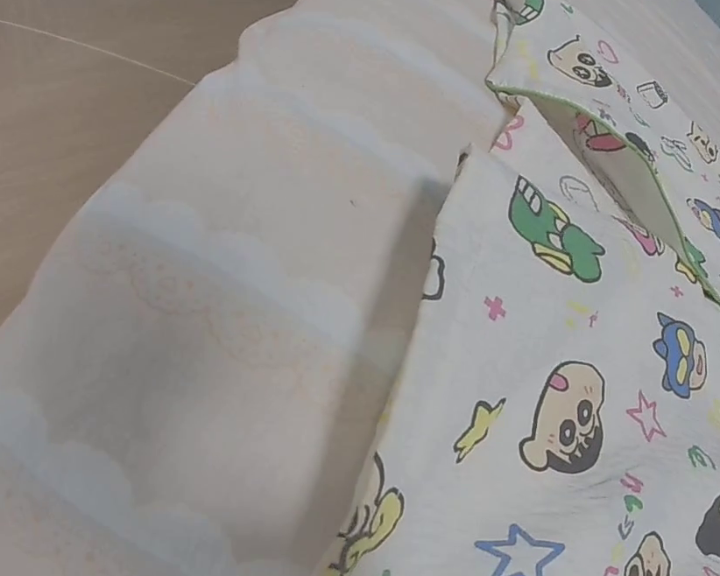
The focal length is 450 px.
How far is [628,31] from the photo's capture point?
44.8cm

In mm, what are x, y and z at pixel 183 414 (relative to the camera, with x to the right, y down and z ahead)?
(-46, 32, 110)

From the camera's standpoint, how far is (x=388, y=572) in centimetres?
9.4

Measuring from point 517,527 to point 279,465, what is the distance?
7.2 centimetres

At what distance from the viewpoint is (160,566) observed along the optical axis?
0.299 feet

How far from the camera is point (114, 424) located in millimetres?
104

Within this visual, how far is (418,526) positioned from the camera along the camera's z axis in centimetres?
10.5

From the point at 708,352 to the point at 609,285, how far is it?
0.103m

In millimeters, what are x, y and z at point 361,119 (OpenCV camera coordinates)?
(1, -70, 191)

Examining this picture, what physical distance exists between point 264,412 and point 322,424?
0.66 inches

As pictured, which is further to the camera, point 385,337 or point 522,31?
point 522,31

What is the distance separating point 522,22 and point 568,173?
4.83 inches

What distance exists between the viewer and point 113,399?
108 millimetres

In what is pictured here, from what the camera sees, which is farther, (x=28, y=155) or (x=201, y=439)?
(x=28, y=155)

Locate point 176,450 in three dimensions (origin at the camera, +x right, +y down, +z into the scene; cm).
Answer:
(-4.7, 4.0, 10.5)

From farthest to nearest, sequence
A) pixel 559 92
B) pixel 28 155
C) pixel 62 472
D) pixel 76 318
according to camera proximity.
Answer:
1. pixel 28 155
2. pixel 559 92
3. pixel 76 318
4. pixel 62 472

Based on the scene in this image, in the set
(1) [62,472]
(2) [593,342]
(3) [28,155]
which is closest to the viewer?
(1) [62,472]

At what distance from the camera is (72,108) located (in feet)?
2.063

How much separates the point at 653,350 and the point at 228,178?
19.9 cm

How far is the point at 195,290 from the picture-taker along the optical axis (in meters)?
0.130

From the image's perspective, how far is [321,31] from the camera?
0.728 ft

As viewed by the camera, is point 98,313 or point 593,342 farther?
point 593,342

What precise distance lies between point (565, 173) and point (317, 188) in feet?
0.449
